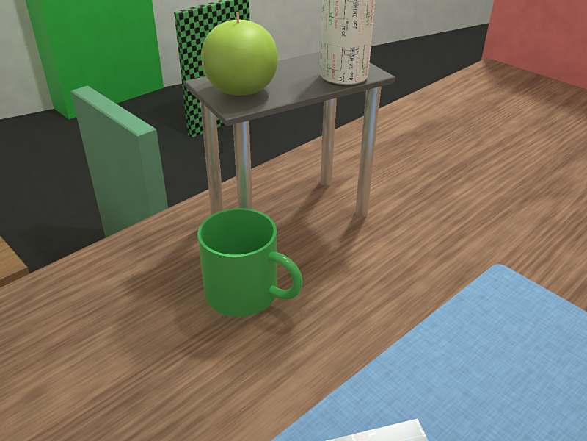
- closest to lens, the surface at <8, 18> or the mug @ <245, 273>: The mug @ <245, 273>
- the surface at <169, 374> vs the surface at <252, 229> nearer: The surface at <169, 374>
- depth of the surface at <212, 161>: 687 mm
- camera range to the surface at <372, 147>: 691 mm
- the surface at <254, 250> camera range: 652 mm
- est. distance the surface at <204, 231> to the mug @ <245, 273>: 68 mm
- the surface at <204, 231> depth: 605 mm
- Distance (the surface at <169, 374>, the surface at <8, 18>): 2538 mm
